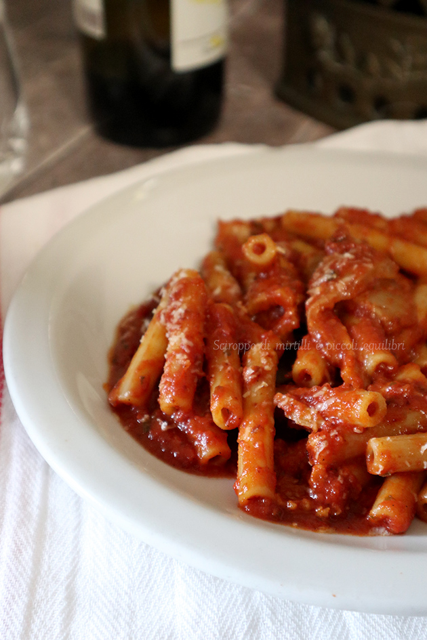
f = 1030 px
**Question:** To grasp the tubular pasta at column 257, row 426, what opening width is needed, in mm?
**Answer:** 8 millimeters

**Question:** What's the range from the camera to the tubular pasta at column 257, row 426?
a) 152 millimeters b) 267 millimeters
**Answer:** b

